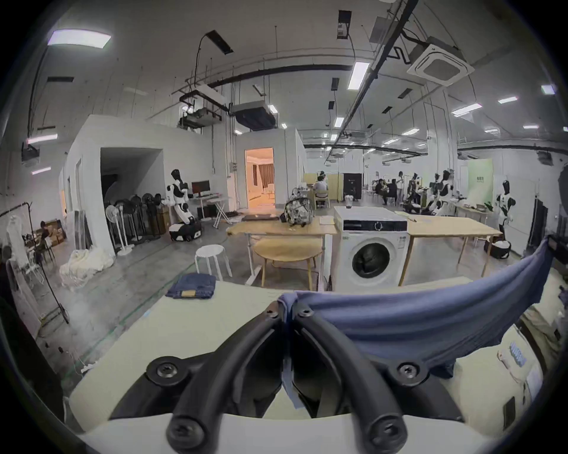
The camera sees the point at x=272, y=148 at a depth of 5.70 metres.
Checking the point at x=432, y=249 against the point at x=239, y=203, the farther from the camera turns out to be the point at x=239, y=203.
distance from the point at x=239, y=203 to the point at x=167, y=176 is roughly 3.04 metres
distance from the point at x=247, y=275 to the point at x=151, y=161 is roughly 4.48 metres
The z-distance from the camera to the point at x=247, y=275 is 1.99 metres.
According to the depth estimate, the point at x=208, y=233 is 3.77 metres from the camera.
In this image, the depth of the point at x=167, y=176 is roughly 3.77 metres.
